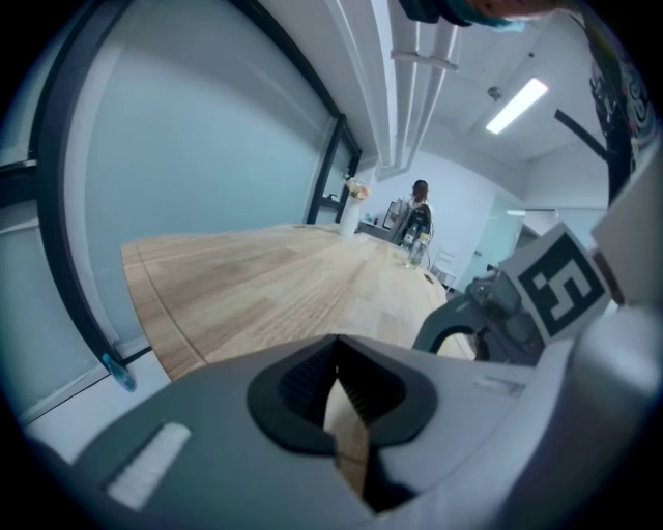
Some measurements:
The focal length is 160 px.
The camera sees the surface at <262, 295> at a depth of 0.24 meters.
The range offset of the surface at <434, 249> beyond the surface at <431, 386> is 2.88 meters.
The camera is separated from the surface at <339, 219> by 2.42 meters.
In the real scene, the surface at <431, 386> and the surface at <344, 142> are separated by 2.18 meters, point to point.
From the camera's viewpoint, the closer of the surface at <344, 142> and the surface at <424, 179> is the surface at <344, 142>.
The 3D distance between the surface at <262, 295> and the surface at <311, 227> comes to 0.70 meters.
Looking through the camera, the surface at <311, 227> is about 0.89 meters away.
